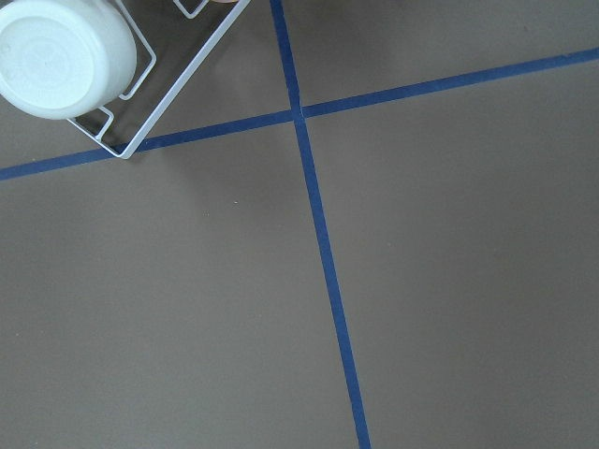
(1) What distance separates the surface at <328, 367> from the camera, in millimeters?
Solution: 375
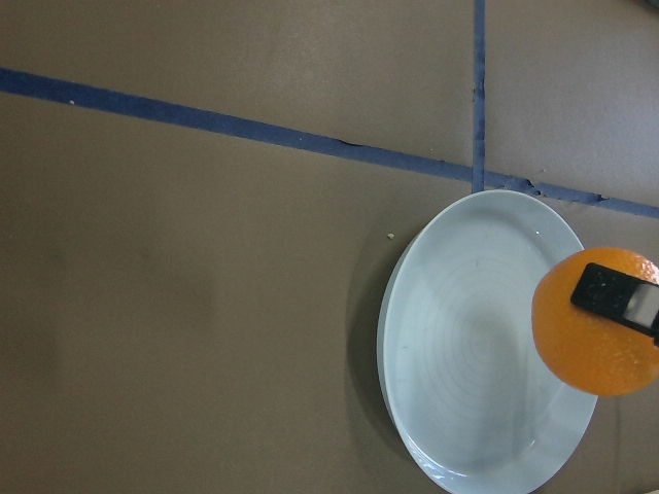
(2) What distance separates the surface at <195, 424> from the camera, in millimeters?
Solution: 226
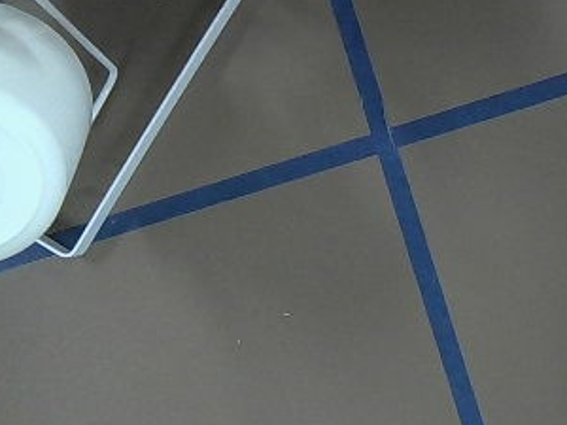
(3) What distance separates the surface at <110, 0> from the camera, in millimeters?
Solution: 418
